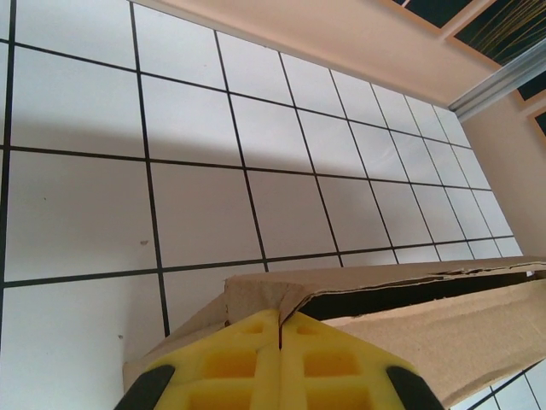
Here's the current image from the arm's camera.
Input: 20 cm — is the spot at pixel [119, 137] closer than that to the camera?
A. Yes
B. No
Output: B. No
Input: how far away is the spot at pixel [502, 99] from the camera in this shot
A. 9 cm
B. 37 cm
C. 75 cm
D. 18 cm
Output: C. 75 cm
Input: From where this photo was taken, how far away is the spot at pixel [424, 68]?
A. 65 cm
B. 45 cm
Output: A. 65 cm
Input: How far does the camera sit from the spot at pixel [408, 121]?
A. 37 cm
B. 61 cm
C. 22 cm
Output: B. 61 cm
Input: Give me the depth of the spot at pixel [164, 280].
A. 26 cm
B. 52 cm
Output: A. 26 cm
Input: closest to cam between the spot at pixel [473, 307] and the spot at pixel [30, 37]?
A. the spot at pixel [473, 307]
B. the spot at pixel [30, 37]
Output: A. the spot at pixel [473, 307]
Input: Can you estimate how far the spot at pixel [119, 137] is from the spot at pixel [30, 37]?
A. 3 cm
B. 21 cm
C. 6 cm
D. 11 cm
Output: D. 11 cm
